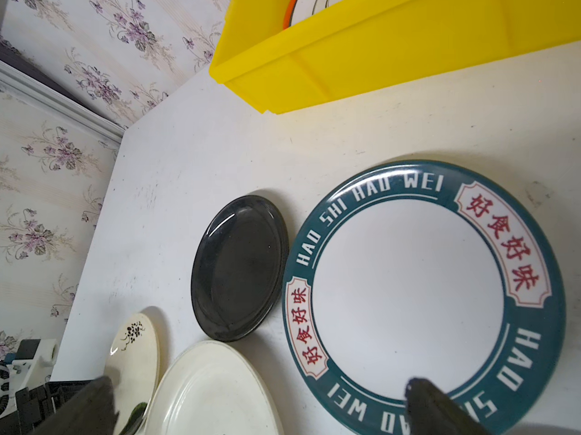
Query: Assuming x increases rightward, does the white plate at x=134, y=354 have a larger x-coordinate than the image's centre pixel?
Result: no
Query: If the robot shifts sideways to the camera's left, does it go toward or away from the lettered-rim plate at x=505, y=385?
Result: away from
